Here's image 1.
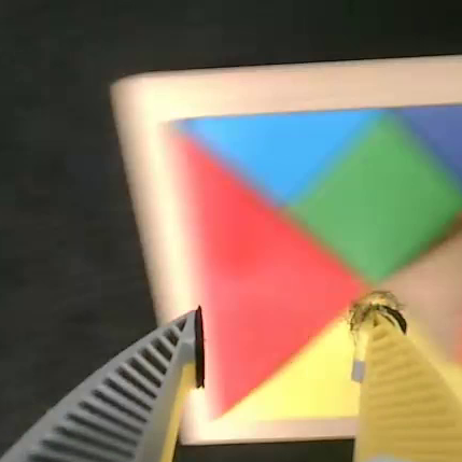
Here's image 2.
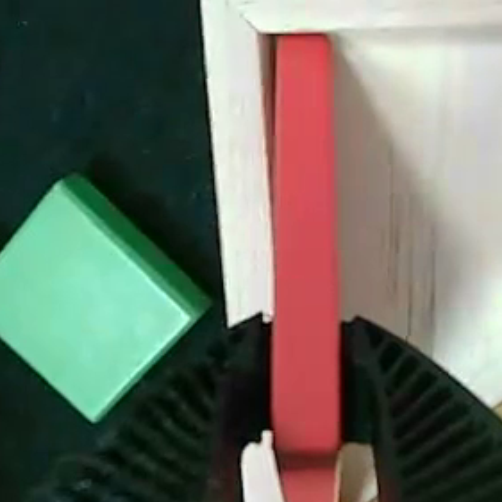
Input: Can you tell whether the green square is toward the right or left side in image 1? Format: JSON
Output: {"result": "right"}
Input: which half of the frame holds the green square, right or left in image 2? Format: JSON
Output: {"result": "left"}
